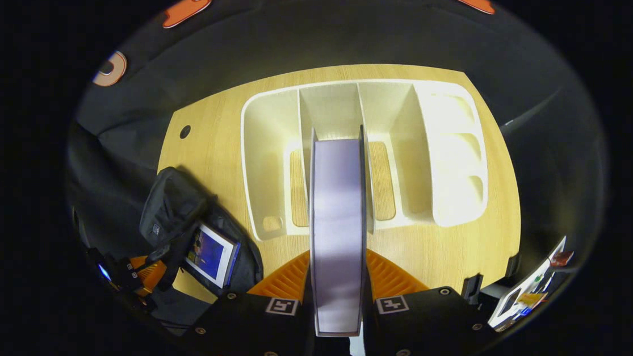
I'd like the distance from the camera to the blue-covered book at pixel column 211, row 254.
34.6 centimeters
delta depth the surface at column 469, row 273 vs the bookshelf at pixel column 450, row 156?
6.0 centimeters
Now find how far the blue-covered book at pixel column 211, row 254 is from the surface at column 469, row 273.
61.5 centimeters
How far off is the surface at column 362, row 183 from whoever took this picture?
10.7 centimeters
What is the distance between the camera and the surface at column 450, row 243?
29.1 centimeters
